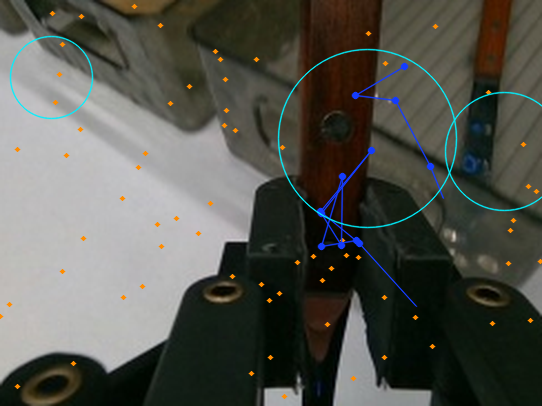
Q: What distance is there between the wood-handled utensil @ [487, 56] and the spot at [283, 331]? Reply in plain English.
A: Around 23.5 cm.
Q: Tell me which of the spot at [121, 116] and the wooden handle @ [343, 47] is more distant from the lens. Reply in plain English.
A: The spot at [121, 116], I'd say.
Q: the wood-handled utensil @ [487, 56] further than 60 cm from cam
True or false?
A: False.
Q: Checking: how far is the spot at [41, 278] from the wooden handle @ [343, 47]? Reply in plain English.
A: They're about 20.5 cm apart.
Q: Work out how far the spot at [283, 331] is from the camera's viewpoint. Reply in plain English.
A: Roughly 7.3 cm from the viewpoint.
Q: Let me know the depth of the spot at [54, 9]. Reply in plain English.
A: Roughly 28.4 cm.
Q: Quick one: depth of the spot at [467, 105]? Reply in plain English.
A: About 24.9 cm.
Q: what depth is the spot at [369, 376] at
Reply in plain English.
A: 18.9 cm or so.
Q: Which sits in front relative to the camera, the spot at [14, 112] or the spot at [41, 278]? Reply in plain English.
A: Looks like the spot at [41, 278].
